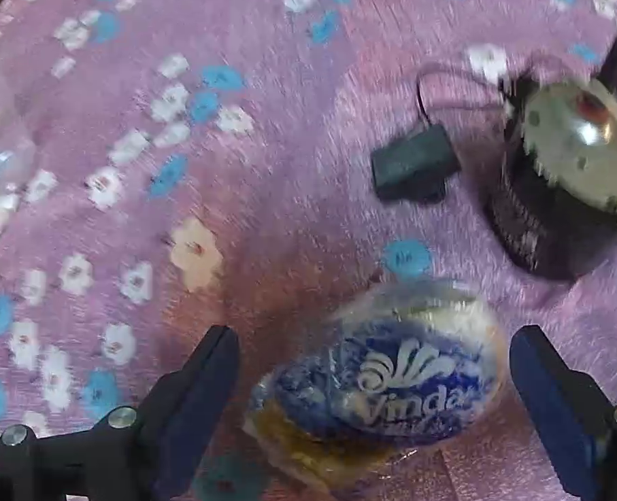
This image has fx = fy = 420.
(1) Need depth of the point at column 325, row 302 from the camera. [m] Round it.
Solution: 0.15 meters
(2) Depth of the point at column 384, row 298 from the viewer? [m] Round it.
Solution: 0.13 meters
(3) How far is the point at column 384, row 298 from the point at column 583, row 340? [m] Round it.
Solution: 0.08 meters
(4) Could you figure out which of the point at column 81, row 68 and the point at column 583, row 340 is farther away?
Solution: the point at column 81, row 68
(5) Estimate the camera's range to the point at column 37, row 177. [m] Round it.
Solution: 0.21 meters
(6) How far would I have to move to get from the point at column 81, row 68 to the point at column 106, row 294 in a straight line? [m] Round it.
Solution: 0.18 meters
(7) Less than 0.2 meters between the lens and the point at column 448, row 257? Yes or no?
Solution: yes
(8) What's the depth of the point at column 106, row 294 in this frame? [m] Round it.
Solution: 0.17 meters
